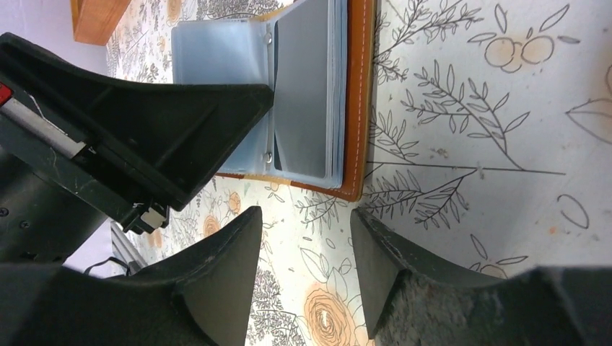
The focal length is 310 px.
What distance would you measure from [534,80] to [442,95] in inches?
1.16

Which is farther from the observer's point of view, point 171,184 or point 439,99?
point 171,184

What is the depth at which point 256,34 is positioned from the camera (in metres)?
0.184

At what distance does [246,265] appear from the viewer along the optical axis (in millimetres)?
112

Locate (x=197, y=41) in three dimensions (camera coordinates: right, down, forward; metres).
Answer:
(-0.068, -0.083, 0.190)

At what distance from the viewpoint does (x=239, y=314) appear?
0.340 ft

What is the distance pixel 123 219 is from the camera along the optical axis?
0.139 meters

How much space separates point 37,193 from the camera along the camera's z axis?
0.133 m

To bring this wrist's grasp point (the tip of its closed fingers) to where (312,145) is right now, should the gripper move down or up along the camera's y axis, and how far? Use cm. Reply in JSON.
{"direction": "up", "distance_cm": 3.4}

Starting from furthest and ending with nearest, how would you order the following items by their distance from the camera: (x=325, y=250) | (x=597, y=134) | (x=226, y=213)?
1. (x=226, y=213)
2. (x=325, y=250)
3. (x=597, y=134)

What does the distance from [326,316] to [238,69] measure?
154 millimetres

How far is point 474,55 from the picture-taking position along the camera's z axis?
0.108m

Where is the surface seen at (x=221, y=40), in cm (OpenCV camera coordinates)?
(-5.3, -8.3, 18.8)

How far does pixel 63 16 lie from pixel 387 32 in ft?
2.216

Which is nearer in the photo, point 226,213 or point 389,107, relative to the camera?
point 389,107

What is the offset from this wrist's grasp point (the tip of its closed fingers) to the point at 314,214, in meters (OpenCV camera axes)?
(0.004, 0.003, 0.028)

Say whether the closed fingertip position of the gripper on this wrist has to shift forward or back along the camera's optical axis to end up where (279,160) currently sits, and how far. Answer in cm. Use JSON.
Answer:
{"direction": "forward", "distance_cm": 3.2}

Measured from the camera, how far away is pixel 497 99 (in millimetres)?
104

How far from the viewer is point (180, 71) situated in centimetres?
19.4

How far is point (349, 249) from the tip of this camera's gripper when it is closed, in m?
0.030

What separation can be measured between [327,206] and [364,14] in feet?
0.309

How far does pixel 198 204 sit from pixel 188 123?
0.516 feet

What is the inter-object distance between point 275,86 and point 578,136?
0.462 feet

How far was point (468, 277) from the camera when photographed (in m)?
0.068

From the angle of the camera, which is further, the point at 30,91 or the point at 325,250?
the point at 325,250

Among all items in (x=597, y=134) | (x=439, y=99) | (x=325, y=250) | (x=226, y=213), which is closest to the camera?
(x=597, y=134)

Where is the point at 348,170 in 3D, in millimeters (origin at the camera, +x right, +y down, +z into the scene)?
(19, -3, 149)
